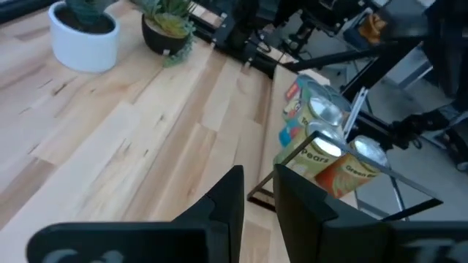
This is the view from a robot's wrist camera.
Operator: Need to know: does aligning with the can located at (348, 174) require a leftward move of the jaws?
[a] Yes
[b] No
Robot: [b]
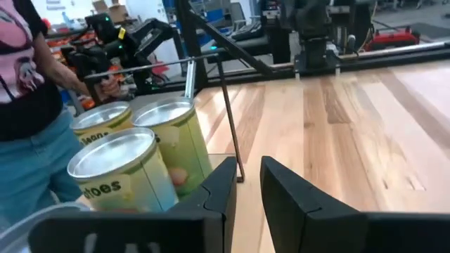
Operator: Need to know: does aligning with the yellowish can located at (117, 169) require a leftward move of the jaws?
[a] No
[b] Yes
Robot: [b]
